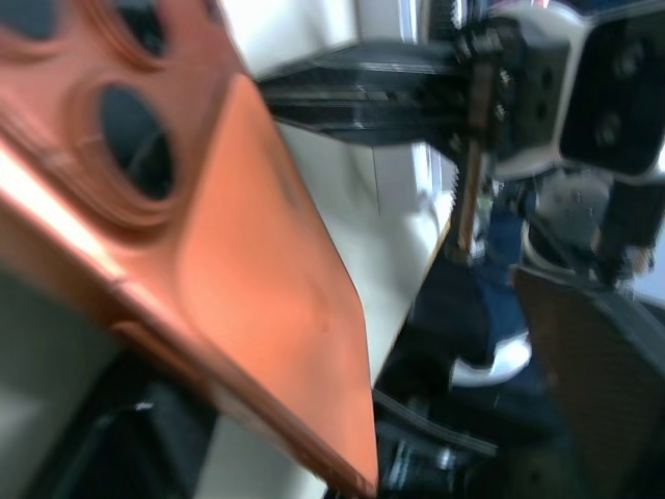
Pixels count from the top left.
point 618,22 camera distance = 10.5 cm.
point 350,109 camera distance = 10.8 cm.
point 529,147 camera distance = 12.9 cm.
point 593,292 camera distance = 7.1 cm.
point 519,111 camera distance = 12.6 cm.
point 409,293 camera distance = 25.3 cm.
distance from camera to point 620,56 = 10.6 cm.
